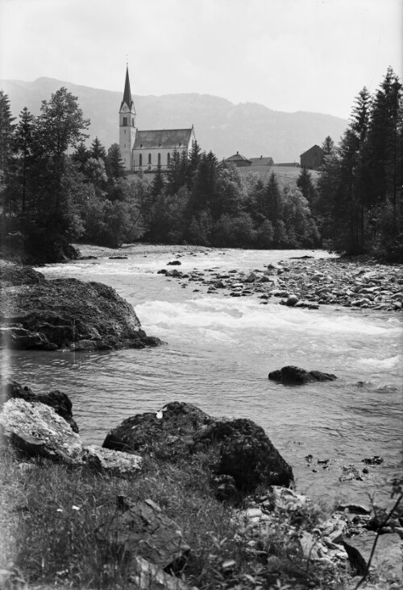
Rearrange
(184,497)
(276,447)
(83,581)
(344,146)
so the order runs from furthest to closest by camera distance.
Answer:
(344,146)
(276,447)
(184,497)
(83,581)

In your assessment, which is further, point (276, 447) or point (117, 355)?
point (117, 355)

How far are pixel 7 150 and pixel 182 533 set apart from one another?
51401 millimetres

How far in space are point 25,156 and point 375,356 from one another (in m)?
45.3

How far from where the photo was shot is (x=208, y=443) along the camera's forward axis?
639 cm

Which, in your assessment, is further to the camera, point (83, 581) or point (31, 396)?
point (31, 396)

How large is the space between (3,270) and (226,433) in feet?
48.8

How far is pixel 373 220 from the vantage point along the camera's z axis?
156 ft

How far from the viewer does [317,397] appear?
10.4m

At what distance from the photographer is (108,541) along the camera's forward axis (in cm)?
381

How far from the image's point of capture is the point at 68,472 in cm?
544

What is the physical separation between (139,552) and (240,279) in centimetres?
2827

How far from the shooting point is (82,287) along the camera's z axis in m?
16.0

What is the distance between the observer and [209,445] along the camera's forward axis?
6.36 metres

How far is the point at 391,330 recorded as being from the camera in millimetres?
17344

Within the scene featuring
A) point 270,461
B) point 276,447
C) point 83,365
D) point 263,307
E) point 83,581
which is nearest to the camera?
point 83,581

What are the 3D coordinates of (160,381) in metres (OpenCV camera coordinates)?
(-0.79, 1.70, 11.19)

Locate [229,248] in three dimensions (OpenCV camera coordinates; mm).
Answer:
(3702, -6224, 76438)

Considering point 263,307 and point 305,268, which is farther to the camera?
point 305,268

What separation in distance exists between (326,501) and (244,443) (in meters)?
1.06

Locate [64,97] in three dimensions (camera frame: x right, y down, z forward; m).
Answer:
(-12.12, -17.52, 50.94)

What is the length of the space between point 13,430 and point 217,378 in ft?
20.4

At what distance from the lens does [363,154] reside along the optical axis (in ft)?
171
